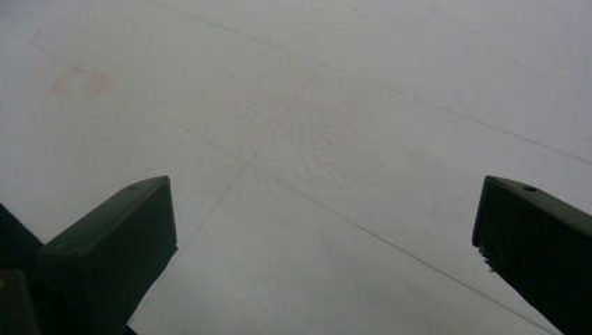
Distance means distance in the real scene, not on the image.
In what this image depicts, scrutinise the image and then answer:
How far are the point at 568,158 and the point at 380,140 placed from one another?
103mm

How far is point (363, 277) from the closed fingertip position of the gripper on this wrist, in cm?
7.1

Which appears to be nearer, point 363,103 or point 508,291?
point 508,291

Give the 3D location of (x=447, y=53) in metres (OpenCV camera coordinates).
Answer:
(0.107, -0.080, 0.210)

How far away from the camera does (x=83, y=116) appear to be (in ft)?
0.759

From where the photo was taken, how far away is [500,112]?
0.186 metres

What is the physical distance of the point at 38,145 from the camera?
8.87 inches

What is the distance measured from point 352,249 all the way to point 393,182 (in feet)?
0.150

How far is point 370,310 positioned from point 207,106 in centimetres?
16.8

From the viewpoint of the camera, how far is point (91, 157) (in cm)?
21.4

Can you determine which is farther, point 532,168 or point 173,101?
point 173,101

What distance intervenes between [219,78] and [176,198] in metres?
0.096

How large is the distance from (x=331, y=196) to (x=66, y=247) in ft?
0.452

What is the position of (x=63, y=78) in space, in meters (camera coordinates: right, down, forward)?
(-0.194, -0.075, 0.252)

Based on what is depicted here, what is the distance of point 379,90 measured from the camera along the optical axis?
20.4 centimetres

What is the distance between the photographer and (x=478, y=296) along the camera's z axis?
0.147 m

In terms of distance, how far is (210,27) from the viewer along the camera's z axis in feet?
0.837

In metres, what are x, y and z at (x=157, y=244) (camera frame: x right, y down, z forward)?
(-0.036, 0.020, 0.079)

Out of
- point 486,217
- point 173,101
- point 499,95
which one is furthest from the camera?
point 173,101

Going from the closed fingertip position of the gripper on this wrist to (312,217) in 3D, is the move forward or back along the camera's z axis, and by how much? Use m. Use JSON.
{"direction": "forward", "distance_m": 0.062}

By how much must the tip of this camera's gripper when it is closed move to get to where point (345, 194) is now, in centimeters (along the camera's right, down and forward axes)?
(2.1, 0.7, 6.5)

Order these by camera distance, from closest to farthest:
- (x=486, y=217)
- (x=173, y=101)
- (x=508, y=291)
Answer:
(x=486, y=217), (x=508, y=291), (x=173, y=101)

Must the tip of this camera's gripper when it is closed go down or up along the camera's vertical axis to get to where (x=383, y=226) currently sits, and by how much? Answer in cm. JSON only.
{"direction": "down", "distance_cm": 2.4}

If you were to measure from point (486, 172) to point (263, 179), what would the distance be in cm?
13.0

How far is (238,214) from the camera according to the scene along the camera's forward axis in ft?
0.594

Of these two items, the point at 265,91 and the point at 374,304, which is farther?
the point at 265,91

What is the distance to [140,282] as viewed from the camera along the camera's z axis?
2.85 inches
